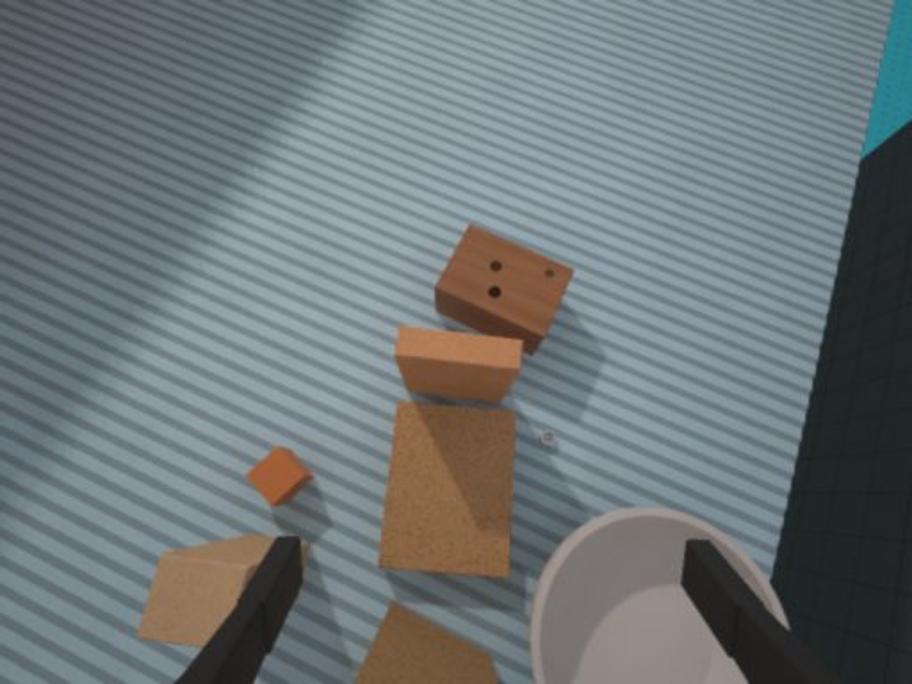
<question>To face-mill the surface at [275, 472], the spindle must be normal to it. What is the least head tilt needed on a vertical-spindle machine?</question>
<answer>0 deg</answer>
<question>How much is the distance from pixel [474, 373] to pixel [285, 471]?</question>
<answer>5.1 in</answer>
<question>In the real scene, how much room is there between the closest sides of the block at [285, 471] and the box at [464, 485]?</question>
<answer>1.9 in</answer>
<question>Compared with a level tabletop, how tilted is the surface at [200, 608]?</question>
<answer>0 deg</answer>
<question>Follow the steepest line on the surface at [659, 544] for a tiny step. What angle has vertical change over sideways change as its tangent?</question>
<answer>36 deg</answer>
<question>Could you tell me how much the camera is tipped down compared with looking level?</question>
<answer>72 deg</answer>
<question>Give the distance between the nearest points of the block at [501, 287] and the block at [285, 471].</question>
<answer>5.3 in</answer>
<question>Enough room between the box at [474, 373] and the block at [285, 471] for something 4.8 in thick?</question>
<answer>no</answer>
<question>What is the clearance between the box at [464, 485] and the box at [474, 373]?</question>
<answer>0.3 in</answer>
